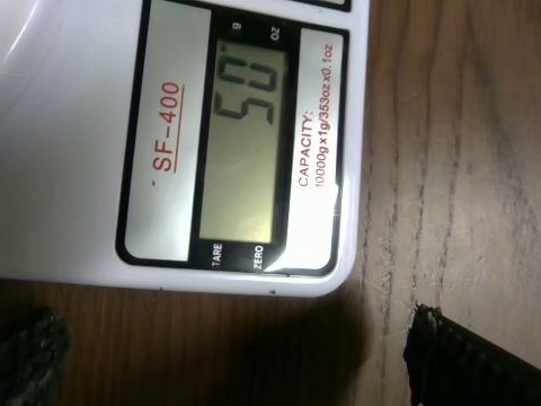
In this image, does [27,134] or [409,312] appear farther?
[409,312]

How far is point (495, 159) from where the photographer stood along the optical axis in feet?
0.415

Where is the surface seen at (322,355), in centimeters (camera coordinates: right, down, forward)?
(1.6, 4.6, 11.2)

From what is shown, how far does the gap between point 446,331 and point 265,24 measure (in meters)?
0.089

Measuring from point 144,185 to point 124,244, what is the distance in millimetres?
15

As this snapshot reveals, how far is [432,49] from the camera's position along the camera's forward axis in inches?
4.98

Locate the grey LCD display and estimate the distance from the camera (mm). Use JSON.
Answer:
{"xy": [247, 134], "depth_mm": 96}

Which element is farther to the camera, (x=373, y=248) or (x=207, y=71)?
(x=373, y=248)

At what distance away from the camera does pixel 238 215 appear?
93mm

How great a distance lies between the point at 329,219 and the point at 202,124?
0.042 metres

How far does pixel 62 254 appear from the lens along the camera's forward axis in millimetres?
81

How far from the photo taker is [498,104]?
12.9 centimetres

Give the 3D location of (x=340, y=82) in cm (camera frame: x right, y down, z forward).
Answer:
(1.9, -3.3, 10.4)

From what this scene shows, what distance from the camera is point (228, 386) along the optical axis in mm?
107

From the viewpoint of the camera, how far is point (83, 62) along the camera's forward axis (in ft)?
0.282

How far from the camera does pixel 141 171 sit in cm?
8.8

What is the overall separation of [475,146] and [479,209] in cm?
2.1
